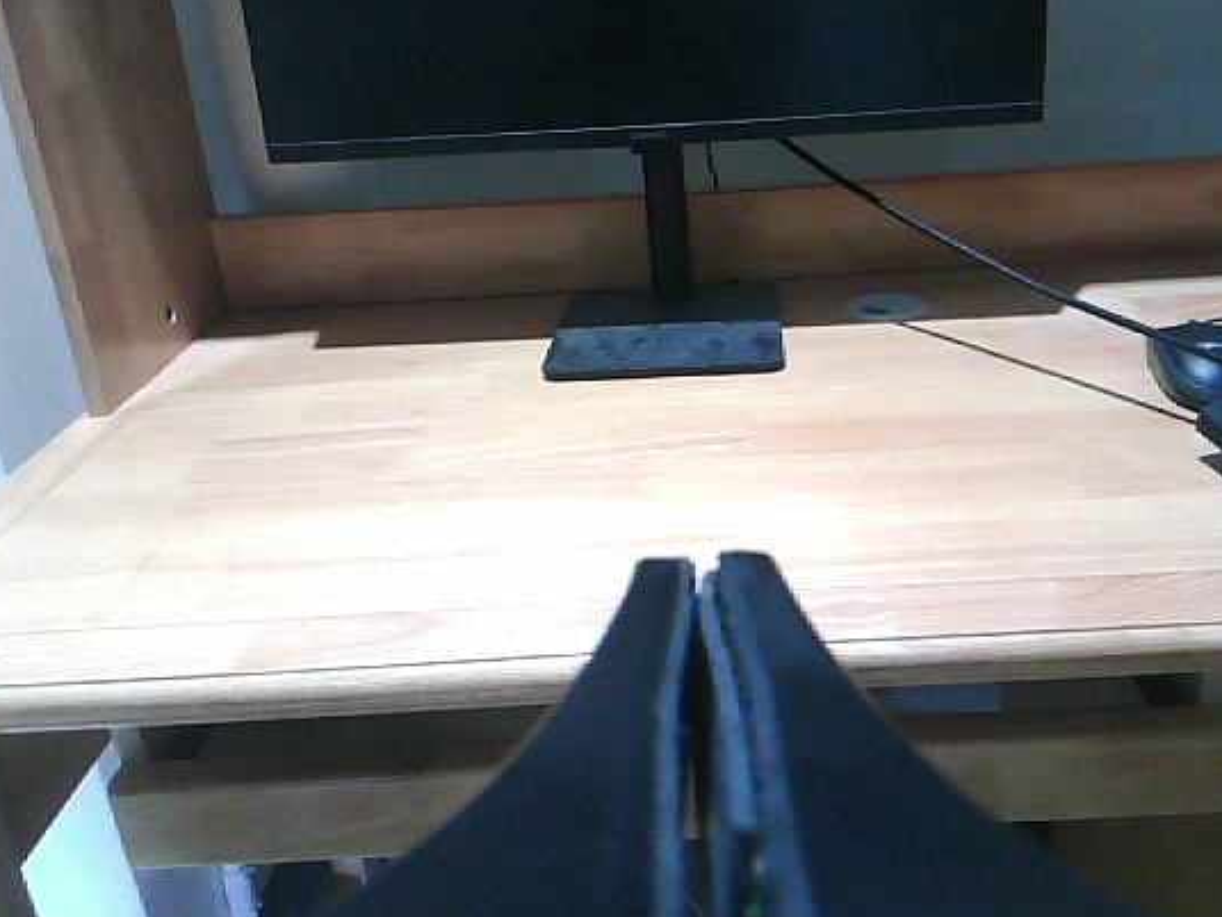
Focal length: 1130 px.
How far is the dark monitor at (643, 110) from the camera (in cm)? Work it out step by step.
Physical size ≈ 53.5 cm
Opposite edges: (263, 110), (1040, 110)
Size in the image = 1040 - 263 = 777 px
Distance from the camera = focal length × physical size / size in the image = 1130 × 53.5 / 777 = 77.8 cm
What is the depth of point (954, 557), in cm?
56.0
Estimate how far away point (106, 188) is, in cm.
80.6
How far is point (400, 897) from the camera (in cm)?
6.1
